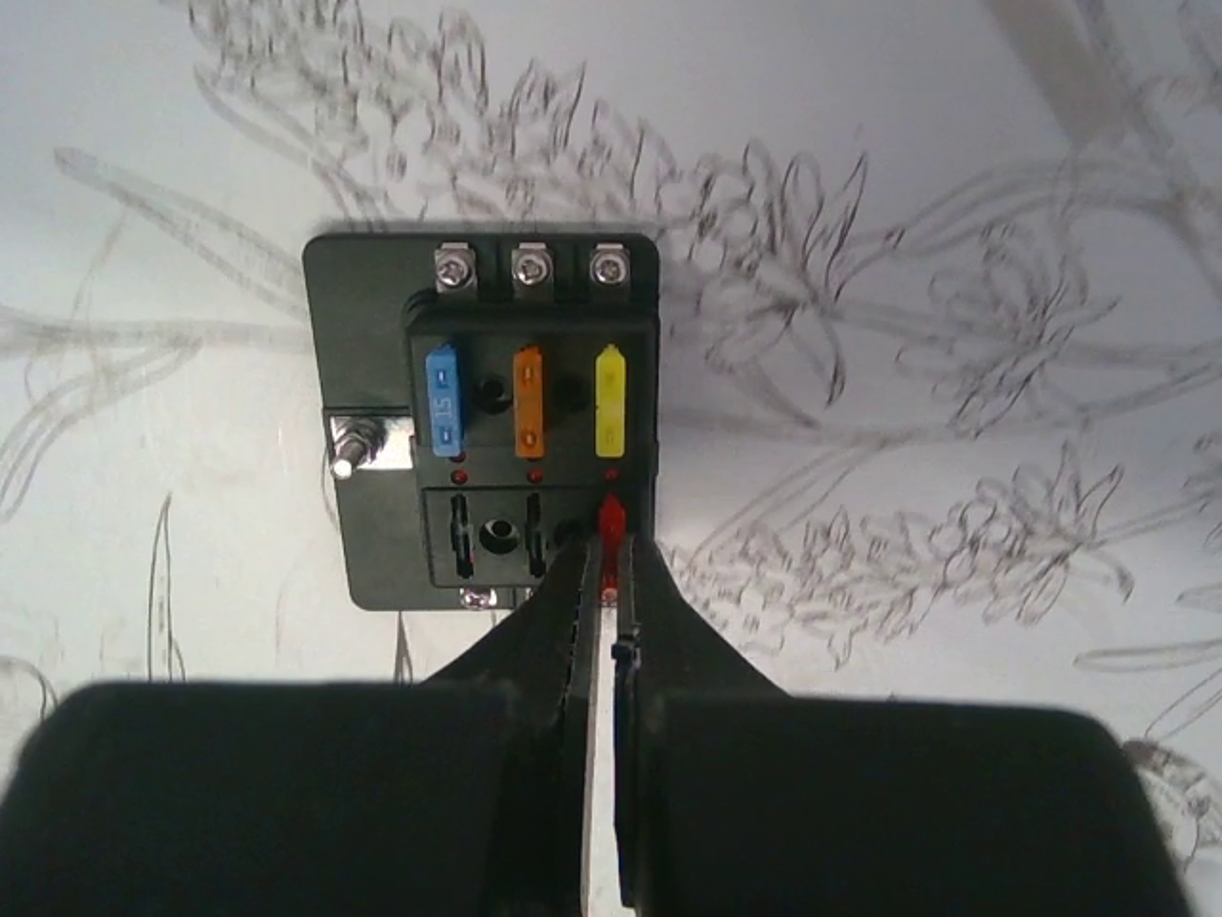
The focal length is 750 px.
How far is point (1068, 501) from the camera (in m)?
0.18
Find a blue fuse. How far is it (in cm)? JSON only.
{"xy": [443, 362], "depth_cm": 13.9}
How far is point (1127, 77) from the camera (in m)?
0.14
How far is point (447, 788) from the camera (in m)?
0.03
